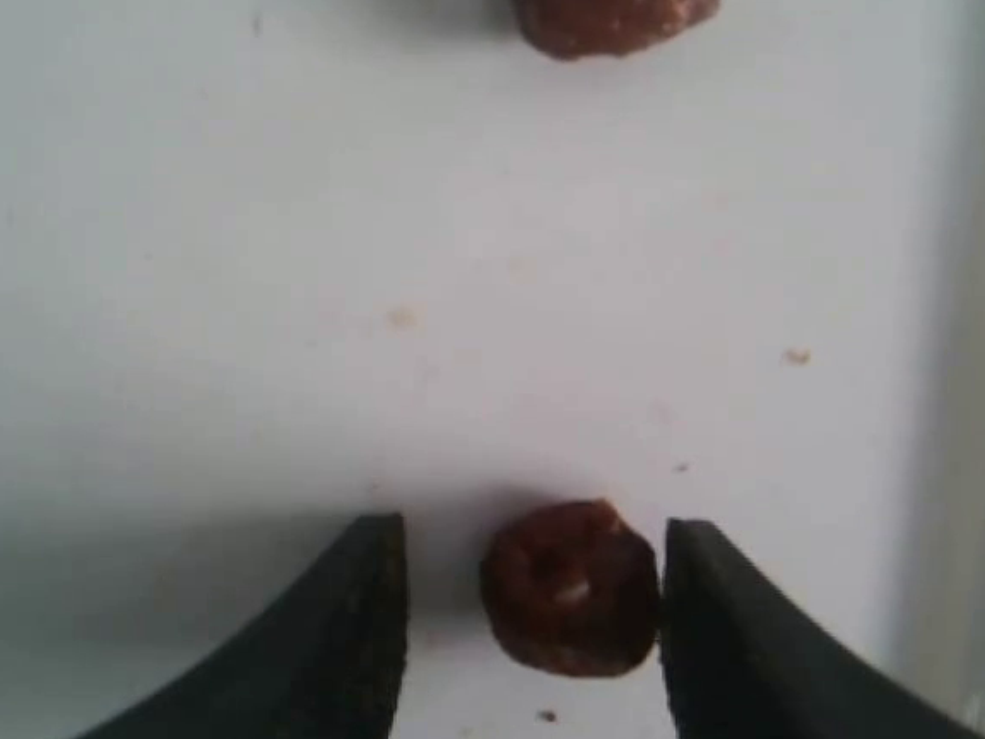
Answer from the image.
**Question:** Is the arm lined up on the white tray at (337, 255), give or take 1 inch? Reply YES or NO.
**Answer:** NO

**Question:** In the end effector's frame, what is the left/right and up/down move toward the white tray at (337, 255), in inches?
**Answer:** left by 1.1 inches and up by 1.8 inches

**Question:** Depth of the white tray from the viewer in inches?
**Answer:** 4.4 inches

